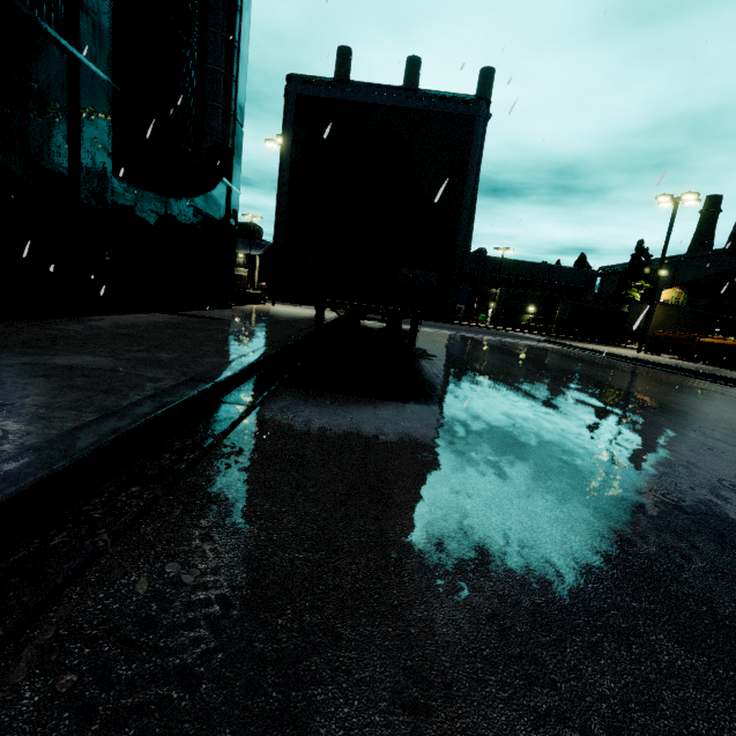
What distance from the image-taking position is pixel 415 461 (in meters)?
3.32

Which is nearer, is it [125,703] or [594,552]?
[125,703]

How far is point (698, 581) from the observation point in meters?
2.15

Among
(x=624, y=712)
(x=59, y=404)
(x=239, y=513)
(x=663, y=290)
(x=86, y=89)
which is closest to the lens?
(x=624, y=712)

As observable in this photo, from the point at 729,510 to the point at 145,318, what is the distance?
34.7ft

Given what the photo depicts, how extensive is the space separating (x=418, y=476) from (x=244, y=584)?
1.65m

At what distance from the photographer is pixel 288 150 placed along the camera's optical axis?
15.9 feet

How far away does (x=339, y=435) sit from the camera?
3.72 meters

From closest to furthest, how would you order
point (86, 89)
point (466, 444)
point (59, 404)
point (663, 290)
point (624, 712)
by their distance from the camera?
point (624, 712)
point (59, 404)
point (466, 444)
point (86, 89)
point (663, 290)

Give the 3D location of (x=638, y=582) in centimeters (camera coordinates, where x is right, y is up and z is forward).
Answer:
(151, -120, 207)

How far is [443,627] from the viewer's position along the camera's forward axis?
1611 mm

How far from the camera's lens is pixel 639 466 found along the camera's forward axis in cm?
395

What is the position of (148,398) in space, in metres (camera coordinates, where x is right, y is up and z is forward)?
(-1.90, -0.26, 3.20)

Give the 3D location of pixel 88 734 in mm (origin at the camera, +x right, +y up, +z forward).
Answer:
(-821, -1076, 1086)

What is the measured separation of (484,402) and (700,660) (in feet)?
14.4

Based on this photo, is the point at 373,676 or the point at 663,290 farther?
the point at 663,290

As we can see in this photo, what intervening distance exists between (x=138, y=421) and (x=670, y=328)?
37.3m

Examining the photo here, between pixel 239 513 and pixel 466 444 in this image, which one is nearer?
pixel 239 513

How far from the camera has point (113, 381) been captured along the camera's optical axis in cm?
361

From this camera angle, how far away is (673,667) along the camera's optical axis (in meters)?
1.57

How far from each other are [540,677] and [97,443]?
101 inches

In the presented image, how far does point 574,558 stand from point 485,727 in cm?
129

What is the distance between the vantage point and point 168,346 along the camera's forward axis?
581 centimetres
